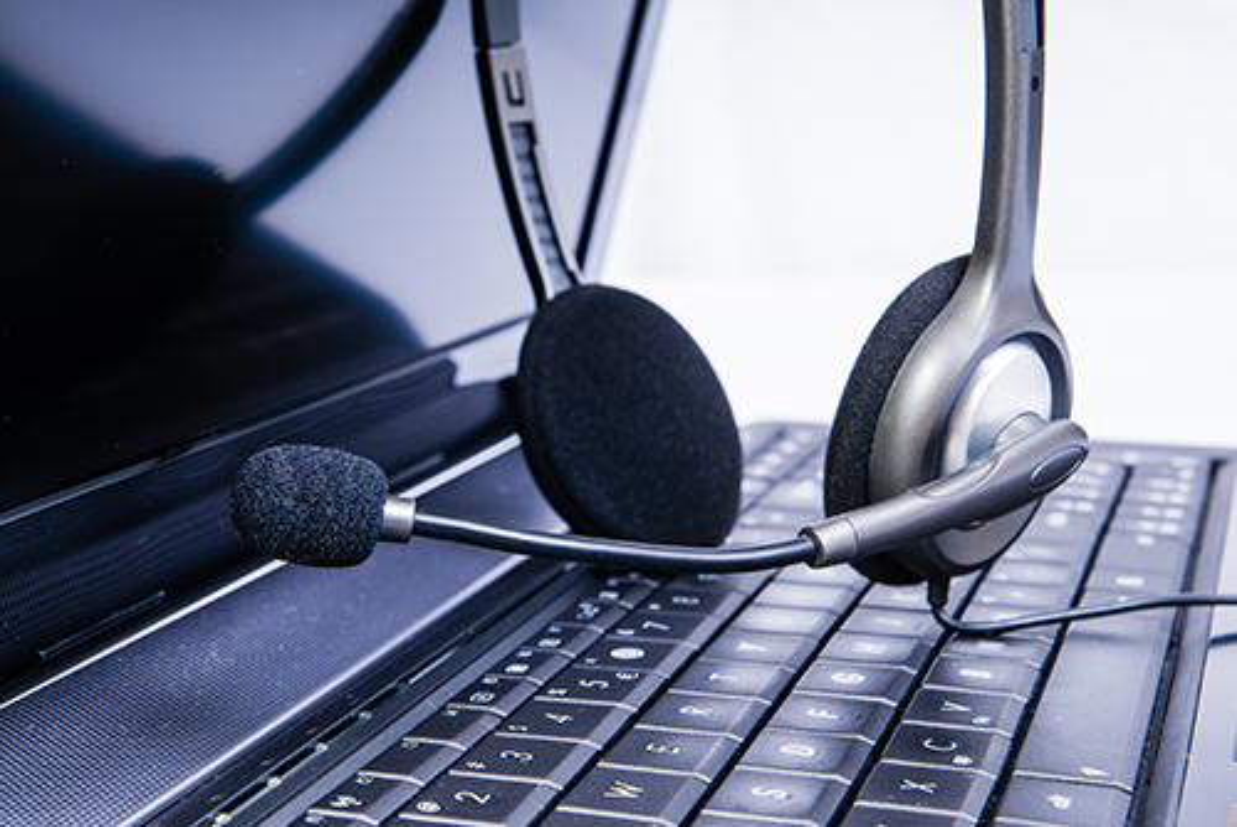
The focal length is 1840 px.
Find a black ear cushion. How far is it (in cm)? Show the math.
Pixel: (874, 399)
Edge pixels: (854, 565), (928, 271)
Apparent size = sqrt((928 - 854)^2 + (565 - 271)^2) = 303 px
Physical size ≈ 5.5 cm
Distance = focal length * physical size / apparent size = 1840 * 5.5 / 303 = 33.4 cm
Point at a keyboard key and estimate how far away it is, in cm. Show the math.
Pixel: (1097, 704)
Edge pixels: (1062, 776), (1141, 620)
Apparent size = sqrt((1141 - 1062)^2 + (776 - 620)^2) = 175 px
Physical size ≈ 2.9 cm
Distance = focal length * physical size / apparent size = 1840 * 2.9 / 175 = 30.5 cm
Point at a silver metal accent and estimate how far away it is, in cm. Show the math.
Pixel: (995, 402)
Edge pixels: (941, 469), (1037, 352)
Apparent size = sqrt((1037 - 941)^2 + (469 - 352)^2) = 151 px
Physical size ≈ 2.8 cm
Distance = focal length * physical size / apparent size = 1840 * 2.8 / 151 = 34.1 cm
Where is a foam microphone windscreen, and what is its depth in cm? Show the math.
Pixel: (310, 506)
Edge pixels: (233, 496), (382, 513)
Apparent size = sqrt((382 - 233)^2 + (513 - 496)^2) = 150 px
Physical size ≈ 2.5 cm
Distance = focal length * physical size / apparent size = 1840 * 2.5 / 150 = 30.7 cm
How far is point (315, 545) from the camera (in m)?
0.301
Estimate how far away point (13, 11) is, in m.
0.289
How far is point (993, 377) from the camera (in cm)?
33.4
